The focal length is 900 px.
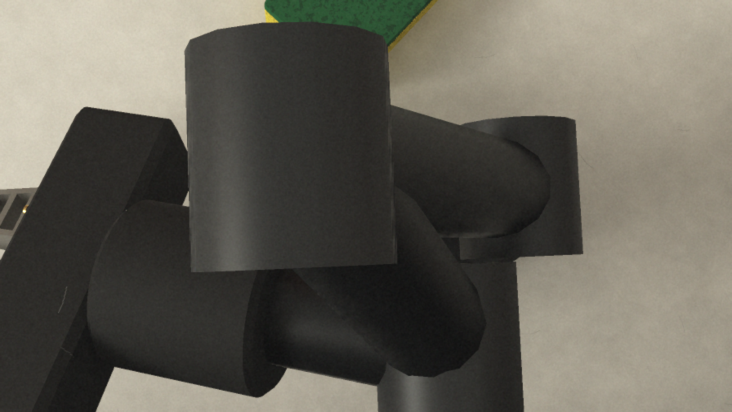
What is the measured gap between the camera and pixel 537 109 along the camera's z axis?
55.1 cm

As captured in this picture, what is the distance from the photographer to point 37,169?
0.525 meters

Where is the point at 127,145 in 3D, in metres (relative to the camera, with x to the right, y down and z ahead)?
(-0.107, -0.027, 0.402)

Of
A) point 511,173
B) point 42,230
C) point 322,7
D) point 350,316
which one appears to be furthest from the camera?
point 322,7

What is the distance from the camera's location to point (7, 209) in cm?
40.8

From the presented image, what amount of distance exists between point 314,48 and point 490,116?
1.086 feet

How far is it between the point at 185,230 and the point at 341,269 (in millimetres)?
115

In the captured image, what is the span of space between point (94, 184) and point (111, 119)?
35 millimetres

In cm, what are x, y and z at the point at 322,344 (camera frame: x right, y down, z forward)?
(-1.7, 5.4, 34.9)

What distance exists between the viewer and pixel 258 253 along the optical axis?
0.744ft

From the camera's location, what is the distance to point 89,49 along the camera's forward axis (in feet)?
1.744

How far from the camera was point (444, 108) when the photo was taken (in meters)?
0.547

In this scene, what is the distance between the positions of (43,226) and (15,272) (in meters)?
0.023

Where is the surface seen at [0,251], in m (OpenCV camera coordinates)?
(-0.212, 0.026, 0.520)

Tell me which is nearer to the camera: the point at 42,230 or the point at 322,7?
the point at 42,230

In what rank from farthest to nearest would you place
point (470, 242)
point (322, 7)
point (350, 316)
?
point (322, 7) > point (470, 242) > point (350, 316)

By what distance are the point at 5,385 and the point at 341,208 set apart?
188 millimetres

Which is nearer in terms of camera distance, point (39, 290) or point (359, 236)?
point (359, 236)

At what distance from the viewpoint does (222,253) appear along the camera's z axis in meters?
0.231

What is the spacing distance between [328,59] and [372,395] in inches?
13.21

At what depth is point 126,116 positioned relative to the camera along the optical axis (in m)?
0.411

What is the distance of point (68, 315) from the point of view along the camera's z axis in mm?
358
